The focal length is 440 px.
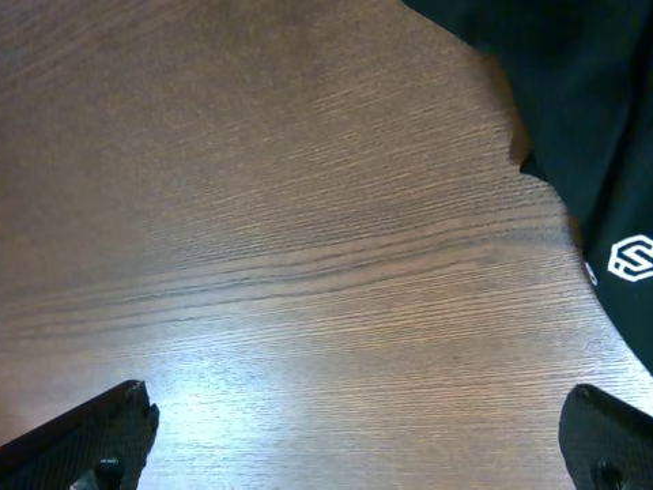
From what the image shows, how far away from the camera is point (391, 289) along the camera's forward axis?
0.25m

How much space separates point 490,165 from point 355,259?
89 millimetres

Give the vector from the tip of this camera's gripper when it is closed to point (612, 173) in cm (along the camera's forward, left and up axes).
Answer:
(7.7, -11.1, 6.4)

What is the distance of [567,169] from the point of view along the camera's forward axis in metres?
0.18

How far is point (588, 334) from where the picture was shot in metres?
0.22

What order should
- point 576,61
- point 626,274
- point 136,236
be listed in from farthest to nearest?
point 136,236, point 626,274, point 576,61

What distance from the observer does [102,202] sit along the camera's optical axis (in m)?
0.30

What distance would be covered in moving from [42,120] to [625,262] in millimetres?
347

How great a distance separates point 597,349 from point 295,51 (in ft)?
0.72

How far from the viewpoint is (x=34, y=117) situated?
0.981 ft

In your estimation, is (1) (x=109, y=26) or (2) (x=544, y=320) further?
(1) (x=109, y=26)

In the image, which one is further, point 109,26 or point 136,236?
point 136,236

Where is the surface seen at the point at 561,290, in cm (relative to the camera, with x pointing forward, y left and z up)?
(21.9, -12.1, -2.4)

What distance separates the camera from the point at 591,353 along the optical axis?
0.734ft

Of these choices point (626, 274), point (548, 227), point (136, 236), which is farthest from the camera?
point (136, 236)

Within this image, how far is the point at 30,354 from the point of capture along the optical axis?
0.39 metres

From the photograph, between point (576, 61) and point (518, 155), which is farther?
point (518, 155)

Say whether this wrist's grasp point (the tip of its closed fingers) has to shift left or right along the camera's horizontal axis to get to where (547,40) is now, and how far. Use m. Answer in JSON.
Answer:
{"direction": "right", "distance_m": 0.077}

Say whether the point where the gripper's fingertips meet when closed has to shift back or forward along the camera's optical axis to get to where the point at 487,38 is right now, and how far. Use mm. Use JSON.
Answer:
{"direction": "forward", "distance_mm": 70}

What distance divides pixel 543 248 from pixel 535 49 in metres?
0.10

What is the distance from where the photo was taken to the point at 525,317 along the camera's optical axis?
0.23 meters

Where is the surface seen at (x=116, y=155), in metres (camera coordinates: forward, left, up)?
(0.286, 0.132, 0.056)

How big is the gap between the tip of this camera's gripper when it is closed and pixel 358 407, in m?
0.21

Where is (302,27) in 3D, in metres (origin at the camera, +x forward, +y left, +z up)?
(0.221, 0.012, 0.108)

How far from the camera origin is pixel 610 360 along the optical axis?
22.2 cm

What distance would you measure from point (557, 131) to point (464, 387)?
0.16 metres

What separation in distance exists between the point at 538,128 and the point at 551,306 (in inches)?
3.98
